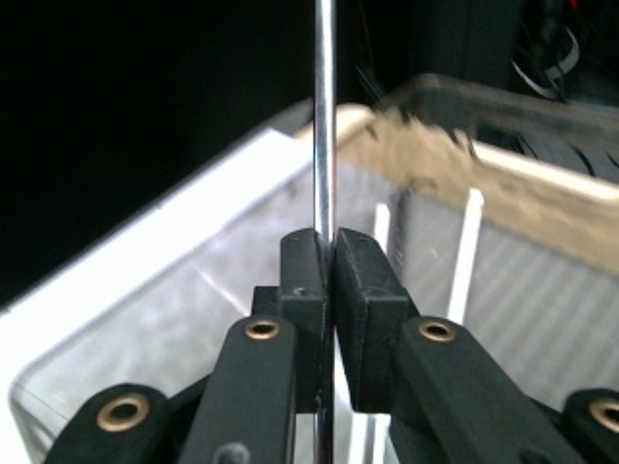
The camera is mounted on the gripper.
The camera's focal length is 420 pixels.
Give me the range from the camera to the spot at (x=513, y=215). (Unit: mm) Leave out the unit. 263
Need the closer of the spot at (x=192, y=95) and the spot at (x=521, y=318) to the camera. spot at (x=521, y=318)
how far the spot at (x=513, y=215) from the spot at (x=382, y=49)
(Unit: mm) Leave out the unit. 1125
Is the spot at (x=382, y=49) less than 500 mm from the camera? No.
How far does the spot at (x=391, y=49) lie from the point of view of this shot? (Unit: mm) Leave out the unit. 1238
